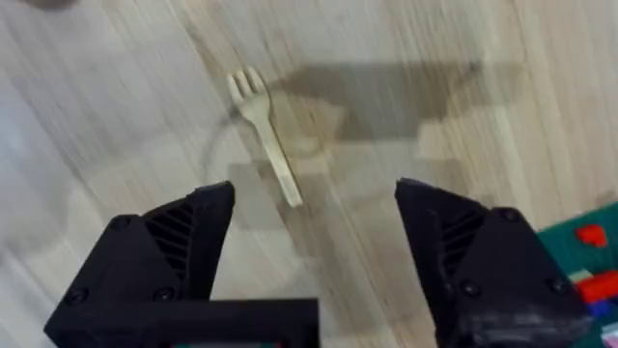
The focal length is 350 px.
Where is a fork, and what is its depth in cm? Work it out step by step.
Position in the image: (245, 82)
Endpoints: (238, 71), (302, 199)
Apparent size = √((302 − 238)² + (199 − 71)²) = 143 px
True size ≈ 10.9 cm
Depth = focal length × true size / apparent size = 350 × 10.9 / 143 = 26.7 cm
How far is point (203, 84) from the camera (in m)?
0.261
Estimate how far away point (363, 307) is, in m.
0.324
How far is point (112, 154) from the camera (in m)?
0.277
